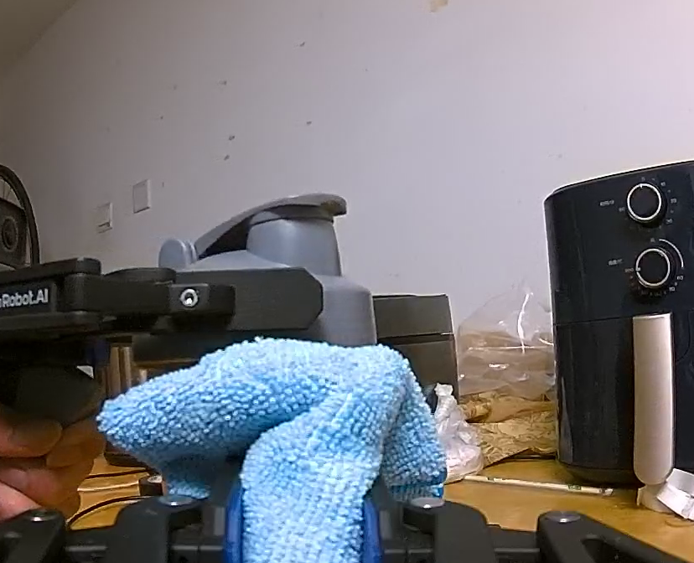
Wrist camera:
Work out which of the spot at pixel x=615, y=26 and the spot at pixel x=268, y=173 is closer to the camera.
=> The spot at pixel x=615, y=26 sits closer.
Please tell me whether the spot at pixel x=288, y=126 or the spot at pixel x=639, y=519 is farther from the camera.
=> The spot at pixel x=288, y=126 is further away.
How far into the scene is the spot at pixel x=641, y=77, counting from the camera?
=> The camera is 0.91 m from the spot at pixel x=641, y=77.
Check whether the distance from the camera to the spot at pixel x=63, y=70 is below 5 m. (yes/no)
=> yes
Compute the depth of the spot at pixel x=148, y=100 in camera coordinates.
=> It's 1.74 m away.
